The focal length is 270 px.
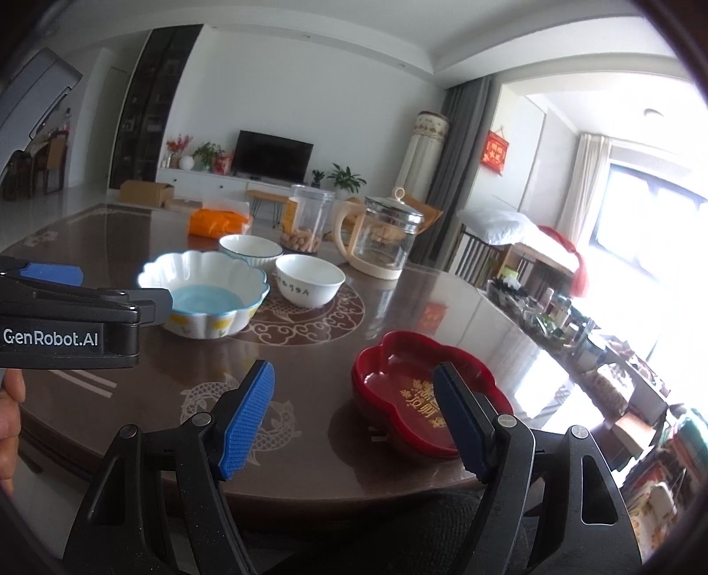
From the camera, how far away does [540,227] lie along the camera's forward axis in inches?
85.19

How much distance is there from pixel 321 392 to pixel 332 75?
3430mm

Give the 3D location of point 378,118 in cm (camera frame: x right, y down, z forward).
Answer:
(33.0, -206.3, 275.9)

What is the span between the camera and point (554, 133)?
87.46 inches

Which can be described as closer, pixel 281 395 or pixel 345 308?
pixel 281 395

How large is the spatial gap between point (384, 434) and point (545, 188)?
3582 mm

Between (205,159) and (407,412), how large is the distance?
10.859ft

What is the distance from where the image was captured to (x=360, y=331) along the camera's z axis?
421 mm

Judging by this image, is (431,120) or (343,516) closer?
(343,516)

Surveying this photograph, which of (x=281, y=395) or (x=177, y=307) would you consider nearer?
(x=281, y=395)

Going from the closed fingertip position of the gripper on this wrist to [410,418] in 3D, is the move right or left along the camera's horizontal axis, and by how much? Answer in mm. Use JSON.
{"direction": "right", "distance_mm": 60}

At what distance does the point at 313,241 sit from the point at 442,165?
265.0 centimetres

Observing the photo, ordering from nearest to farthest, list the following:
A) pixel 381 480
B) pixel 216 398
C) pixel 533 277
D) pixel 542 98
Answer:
pixel 381 480 → pixel 216 398 → pixel 542 98 → pixel 533 277

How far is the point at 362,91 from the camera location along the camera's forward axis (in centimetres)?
259.0

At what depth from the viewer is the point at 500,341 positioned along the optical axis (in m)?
0.545

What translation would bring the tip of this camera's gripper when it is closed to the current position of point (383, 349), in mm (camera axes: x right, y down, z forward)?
(38, 28, 180)

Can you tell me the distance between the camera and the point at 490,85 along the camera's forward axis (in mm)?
2002

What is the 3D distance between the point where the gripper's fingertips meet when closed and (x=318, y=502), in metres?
0.135

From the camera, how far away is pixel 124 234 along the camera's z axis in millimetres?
458

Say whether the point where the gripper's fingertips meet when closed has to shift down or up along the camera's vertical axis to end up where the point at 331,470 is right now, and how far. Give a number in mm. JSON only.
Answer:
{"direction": "down", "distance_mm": 115}

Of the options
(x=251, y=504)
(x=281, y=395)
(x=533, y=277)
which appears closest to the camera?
(x=251, y=504)

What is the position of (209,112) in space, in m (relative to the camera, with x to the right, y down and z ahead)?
(-1.640, -2.103, 2.362)

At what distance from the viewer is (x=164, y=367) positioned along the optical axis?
23.0 cm

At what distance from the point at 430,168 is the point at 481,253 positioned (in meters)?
1.152

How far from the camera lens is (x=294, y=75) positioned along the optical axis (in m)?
2.381

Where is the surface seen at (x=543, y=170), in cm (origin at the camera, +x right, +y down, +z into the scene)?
(232.3, -146.5, 243.5)

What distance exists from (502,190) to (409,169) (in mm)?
1066
